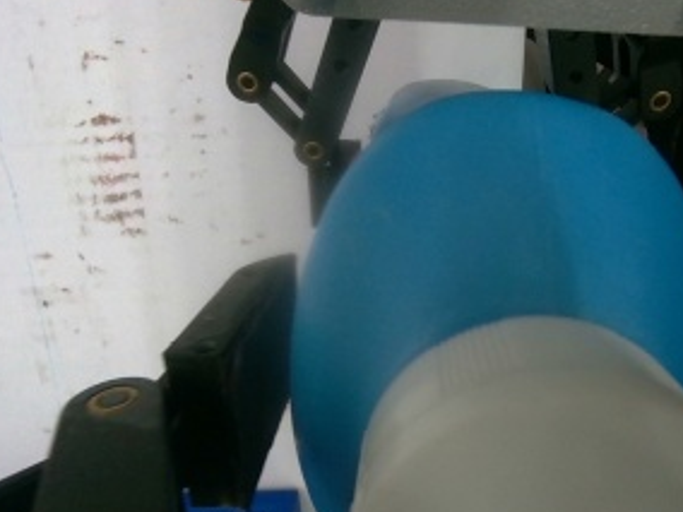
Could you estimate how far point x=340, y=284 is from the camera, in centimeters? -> Approximately 7.4 cm.
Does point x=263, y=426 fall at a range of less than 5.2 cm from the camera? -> No.
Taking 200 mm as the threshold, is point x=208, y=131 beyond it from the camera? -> Yes.
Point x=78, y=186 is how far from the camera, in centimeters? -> Approximately 33.0 cm.
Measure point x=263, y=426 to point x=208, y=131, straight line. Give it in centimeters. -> Approximately 25.9 cm.
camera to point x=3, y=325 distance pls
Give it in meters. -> Approximately 0.359 m.
